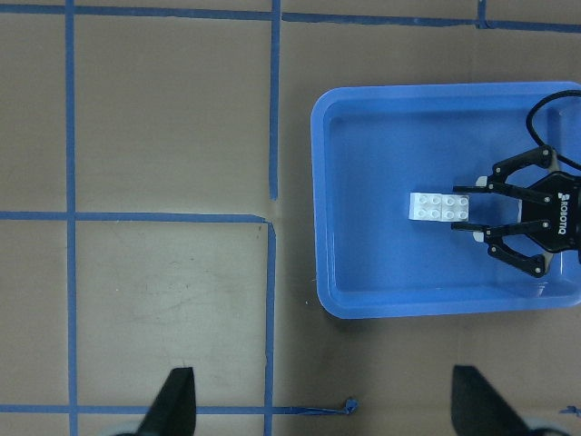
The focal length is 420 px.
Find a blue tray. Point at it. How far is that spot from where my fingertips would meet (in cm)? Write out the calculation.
Where the fingertips would meet: pixel (325, 370), depth ≈ 16.0 cm
Blue tray: pixel (388, 143), depth ≈ 51.0 cm
Forward = object depth − fingertip depth = 51.0 − 16.0 = 35.0 cm
Right of the fingertips ≈ 10.3 cm
Down from the fingertips ≈ -15.0 cm
Total distance = √(forward² + right² + down²) = √(35.0² + 10.3² + (-15.0)²) = 39.4 cm
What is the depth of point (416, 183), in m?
0.515
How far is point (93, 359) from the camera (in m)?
0.518
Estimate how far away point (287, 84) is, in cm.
50.3
